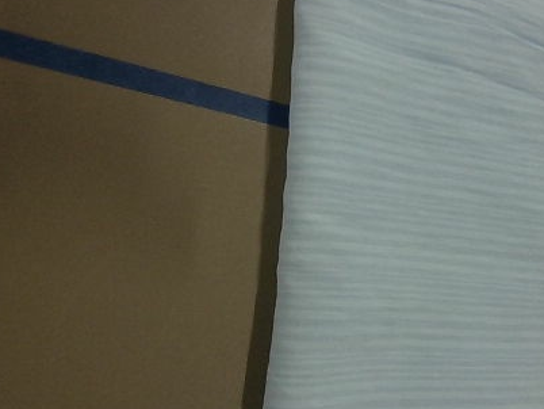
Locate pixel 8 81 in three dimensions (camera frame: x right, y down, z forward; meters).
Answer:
(-0.090, -0.042, 0.226)

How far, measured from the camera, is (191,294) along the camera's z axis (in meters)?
0.243

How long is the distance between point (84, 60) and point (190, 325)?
0.344ft

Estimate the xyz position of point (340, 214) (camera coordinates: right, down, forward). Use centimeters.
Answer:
(2.9, 0.4, 26.4)

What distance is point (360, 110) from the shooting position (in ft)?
0.889

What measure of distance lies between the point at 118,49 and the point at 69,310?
0.096 meters

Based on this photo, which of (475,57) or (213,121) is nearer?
(213,121)

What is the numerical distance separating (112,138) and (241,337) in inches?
3.53

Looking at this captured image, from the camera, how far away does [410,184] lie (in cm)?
27.8

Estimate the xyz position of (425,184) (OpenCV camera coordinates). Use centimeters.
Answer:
(7.0, -0.9, 28.1)

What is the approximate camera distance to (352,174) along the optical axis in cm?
26.7

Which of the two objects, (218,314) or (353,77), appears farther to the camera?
(353,77)

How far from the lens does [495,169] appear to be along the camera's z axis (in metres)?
0.295

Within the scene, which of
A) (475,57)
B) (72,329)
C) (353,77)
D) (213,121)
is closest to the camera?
(72,329)

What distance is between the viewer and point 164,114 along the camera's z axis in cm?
24.4

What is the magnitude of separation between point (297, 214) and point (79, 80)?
0.314ft

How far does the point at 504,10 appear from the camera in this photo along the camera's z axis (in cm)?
30.3

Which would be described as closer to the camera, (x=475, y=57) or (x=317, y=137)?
(x=317, y=137)

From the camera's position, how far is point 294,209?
0.844 feet

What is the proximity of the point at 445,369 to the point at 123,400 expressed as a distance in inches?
5.47

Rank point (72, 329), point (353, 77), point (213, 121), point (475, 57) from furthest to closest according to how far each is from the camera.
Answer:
1. point (475, 57)
2. point (353, 77)
3. point (213, 121)
4. point (72, 329)

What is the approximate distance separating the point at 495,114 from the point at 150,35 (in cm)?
16.4

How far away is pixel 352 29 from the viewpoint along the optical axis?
273mm
